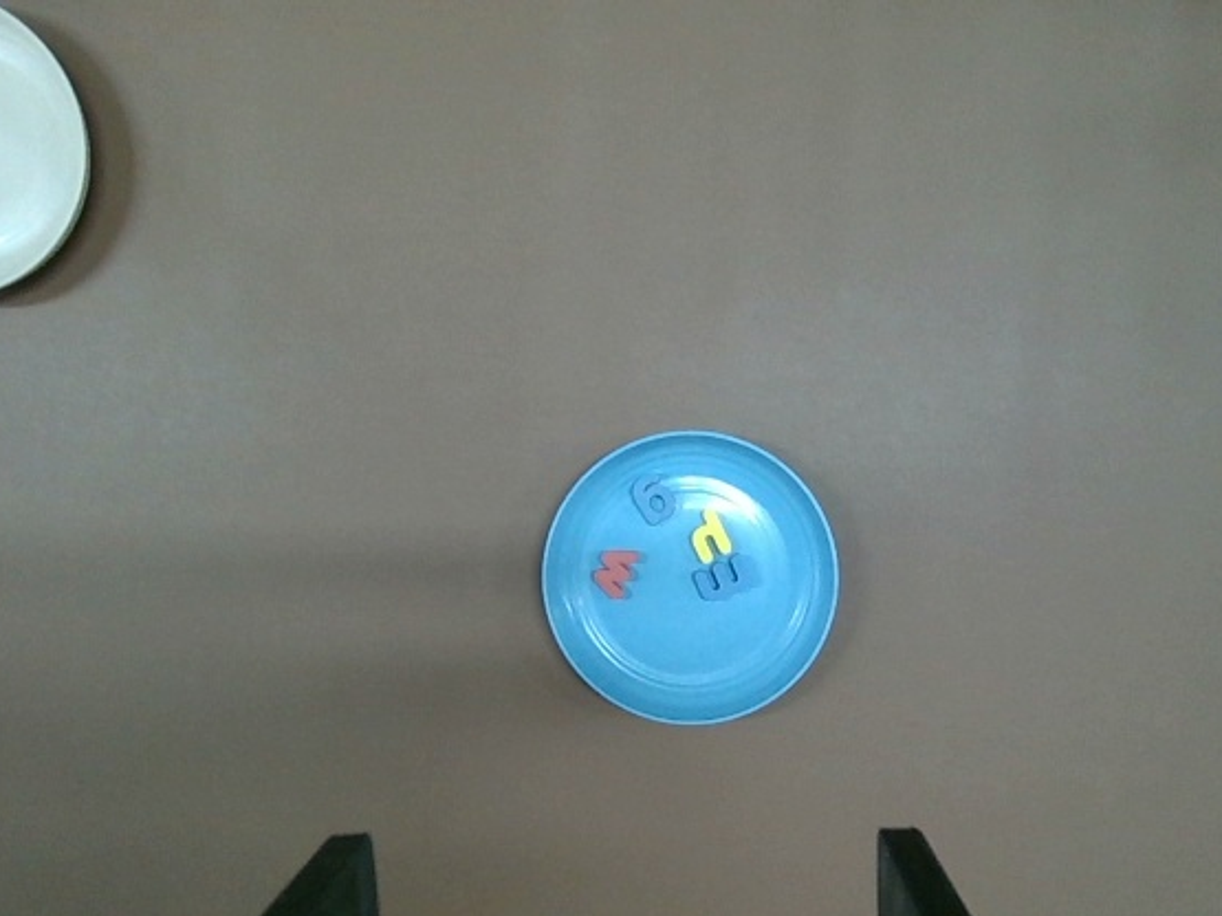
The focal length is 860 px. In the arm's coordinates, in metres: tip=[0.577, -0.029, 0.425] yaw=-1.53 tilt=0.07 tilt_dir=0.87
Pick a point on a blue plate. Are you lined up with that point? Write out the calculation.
Blue plate: pixel (692, 551)
Going straight down, the gripper lands at: (694, 574)
Error right in the picture ≈ 0.000 m
Error up in the picture ≈ 0.016 m
Picture right, in the arm's axes = (cos(yaw), sin(yaw)) = (cos(-1.53), sin(-1.53)) = (0.041, -0.999)
Picture up, in the arm's axes = (-sin(yaw), cos(yaw)) = (0.999, 0.041)
Move = error right · picture right + error up · picture up = 0.000 · (0.041, -0.999) + 0.016 · (0.999, 0.041) = (0.016, 0.001) m
Target = tip + move = (0.577, -0.029) + (0.016, 0.001) = (0.593, -0.028) m
Length of the move = √(0.016² + 0.001²) = 0.016 m
Lined up (within 0.02 m)? 0.016 < 0.02, so yes
